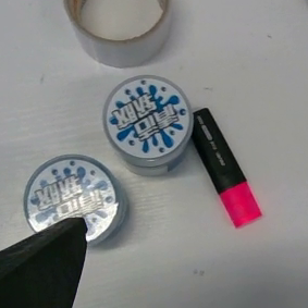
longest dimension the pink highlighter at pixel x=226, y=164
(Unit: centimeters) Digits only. 10.5
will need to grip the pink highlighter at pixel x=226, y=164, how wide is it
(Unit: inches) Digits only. 1.0
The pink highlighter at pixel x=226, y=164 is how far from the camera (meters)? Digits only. 0.359
